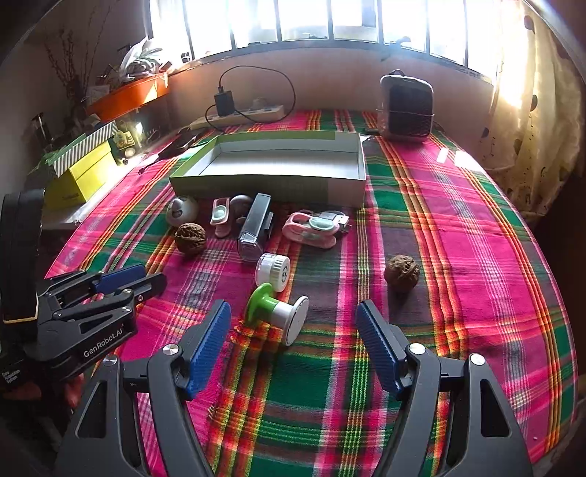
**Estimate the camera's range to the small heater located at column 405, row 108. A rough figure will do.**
31 cm

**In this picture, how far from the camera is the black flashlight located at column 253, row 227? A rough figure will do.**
19 cm

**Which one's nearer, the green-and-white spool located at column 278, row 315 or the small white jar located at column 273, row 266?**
the green-and-white spool

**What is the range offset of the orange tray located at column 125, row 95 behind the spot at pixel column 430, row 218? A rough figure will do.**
15 cm

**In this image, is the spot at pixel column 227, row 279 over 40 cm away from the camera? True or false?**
false

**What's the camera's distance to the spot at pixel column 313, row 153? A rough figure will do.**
33 cm

